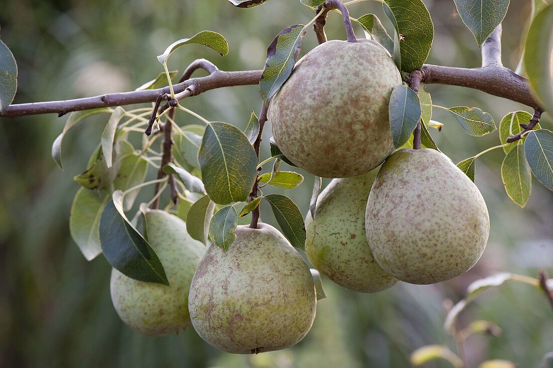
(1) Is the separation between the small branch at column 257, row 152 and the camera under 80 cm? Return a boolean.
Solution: true
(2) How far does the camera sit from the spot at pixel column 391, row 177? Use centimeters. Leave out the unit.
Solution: 43.0
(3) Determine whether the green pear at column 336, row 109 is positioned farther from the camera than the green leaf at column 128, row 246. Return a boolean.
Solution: false
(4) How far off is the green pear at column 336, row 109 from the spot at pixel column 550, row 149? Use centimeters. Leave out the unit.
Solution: 13.8
